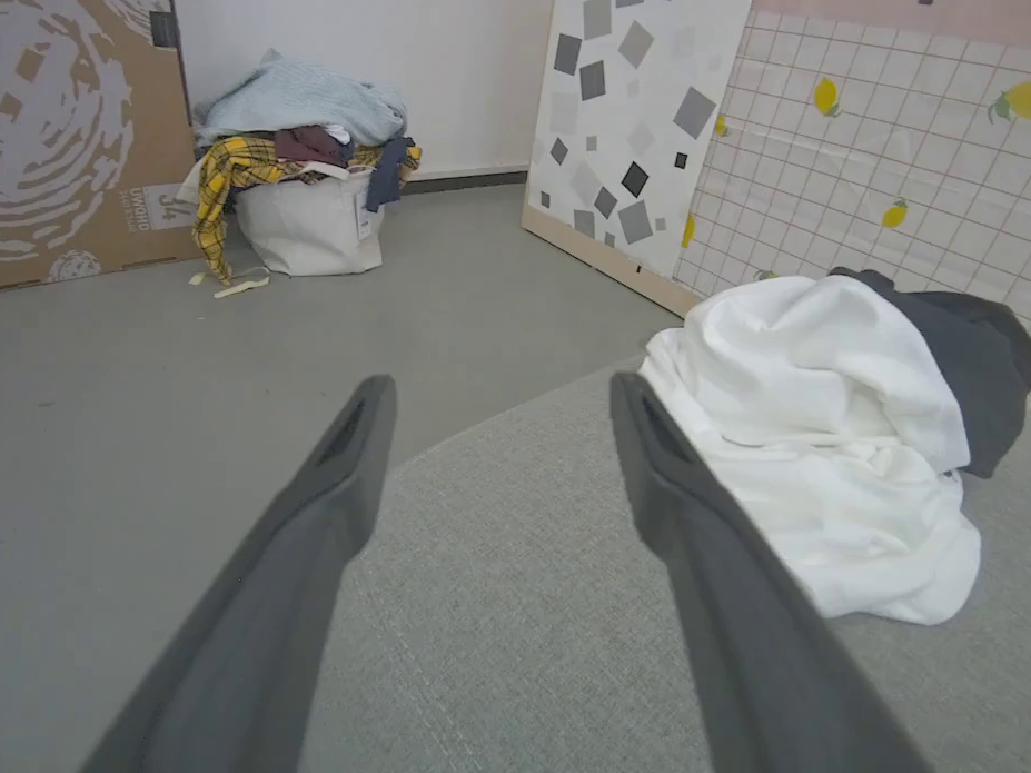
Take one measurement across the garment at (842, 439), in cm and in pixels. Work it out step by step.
Physical size ≈ 20.2 cm
Opposite edges: (732, 288), (962, 603)
Size in the image = √((962 − 732)² + (603 − 288)²) = 390 px
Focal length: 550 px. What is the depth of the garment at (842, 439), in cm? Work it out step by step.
Depth = focal length × physical size / size in the image = 550 × 20.2 / 390 = 28.5 cm
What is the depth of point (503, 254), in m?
1.571
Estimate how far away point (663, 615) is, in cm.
25.0
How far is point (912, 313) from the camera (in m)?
0.299
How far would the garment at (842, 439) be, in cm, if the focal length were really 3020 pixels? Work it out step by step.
Depth = focal length × physical size / size in the image = 3020 × 20.2 / 390 = 156.4 cm
